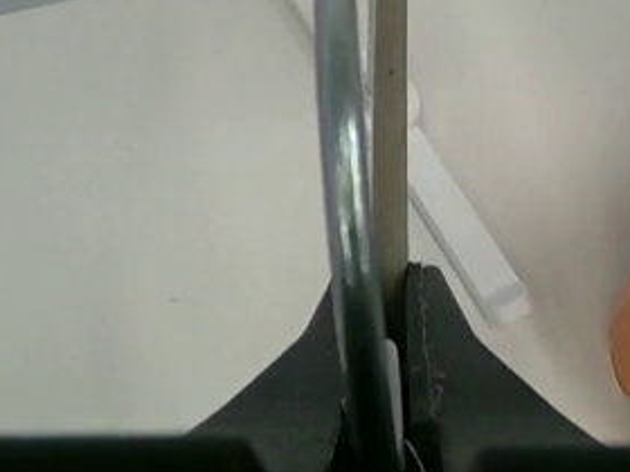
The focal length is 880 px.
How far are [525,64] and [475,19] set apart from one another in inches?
2.27

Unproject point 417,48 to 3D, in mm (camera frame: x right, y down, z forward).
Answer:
(82, -151, 691)

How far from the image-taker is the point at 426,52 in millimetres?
688

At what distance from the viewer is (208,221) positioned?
24.76 inches

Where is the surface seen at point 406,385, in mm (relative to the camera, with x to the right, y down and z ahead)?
(10, 16, 93)

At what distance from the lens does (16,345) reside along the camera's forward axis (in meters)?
0.594

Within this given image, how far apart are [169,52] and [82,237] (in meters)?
0.163

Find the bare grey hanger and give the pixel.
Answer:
[343,120]

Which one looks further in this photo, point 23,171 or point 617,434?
point 23,171

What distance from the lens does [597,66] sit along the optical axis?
68.3cm

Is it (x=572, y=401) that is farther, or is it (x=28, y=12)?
(x=28, y=12)

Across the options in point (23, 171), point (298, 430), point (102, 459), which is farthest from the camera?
point (23, 171)

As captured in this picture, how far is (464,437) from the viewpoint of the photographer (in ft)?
0.251

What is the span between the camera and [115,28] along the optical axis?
69.8 cm

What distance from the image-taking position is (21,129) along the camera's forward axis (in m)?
0.660

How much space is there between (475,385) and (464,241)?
0.517 m

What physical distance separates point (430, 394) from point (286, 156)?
56.8 centimetres

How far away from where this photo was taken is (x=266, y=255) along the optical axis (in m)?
0.618
